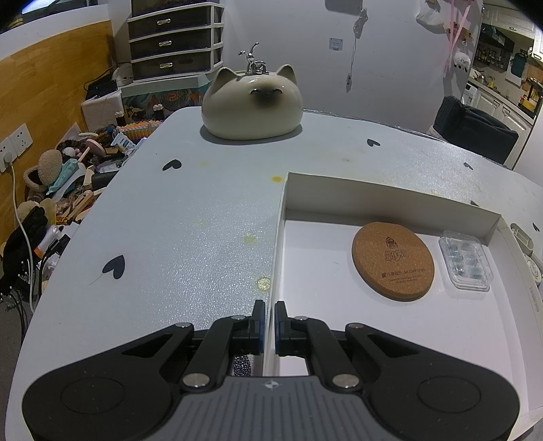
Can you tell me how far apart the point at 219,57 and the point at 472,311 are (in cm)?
113.3

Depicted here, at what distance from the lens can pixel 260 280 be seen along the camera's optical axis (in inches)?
8.97

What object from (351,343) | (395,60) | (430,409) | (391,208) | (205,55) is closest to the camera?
(430,409)

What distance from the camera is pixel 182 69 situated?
705 millimetres

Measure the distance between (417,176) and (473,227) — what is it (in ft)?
0.449

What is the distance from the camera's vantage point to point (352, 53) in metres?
0.785

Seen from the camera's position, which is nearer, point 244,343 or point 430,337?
point 244,343

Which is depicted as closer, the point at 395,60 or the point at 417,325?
the point at 417,325

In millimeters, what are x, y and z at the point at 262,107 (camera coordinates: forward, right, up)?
(346, -13, 214)

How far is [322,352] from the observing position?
0.073m

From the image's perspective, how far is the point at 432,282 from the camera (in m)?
0.229

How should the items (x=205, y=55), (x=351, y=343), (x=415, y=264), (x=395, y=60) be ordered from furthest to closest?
(x=395, y=60) → (x=205, y=55) → (x=415, y=264) → (x=351, y=343)

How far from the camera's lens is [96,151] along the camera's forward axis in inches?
26.48

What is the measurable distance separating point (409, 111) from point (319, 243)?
3.585ft

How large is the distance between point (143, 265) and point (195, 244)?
0.058m

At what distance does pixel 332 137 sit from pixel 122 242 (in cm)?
37.8

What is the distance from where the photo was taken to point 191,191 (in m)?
0.303

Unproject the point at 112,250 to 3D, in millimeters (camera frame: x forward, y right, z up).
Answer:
(240, -175, -3)

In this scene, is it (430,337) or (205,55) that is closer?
(430,337)

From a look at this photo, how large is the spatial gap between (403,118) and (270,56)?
0.664 meters

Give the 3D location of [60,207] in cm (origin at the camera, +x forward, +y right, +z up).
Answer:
(53.3, -60.3, 11.7)

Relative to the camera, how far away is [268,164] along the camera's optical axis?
0.347 metres

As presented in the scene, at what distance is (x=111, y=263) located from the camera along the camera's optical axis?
0.230m
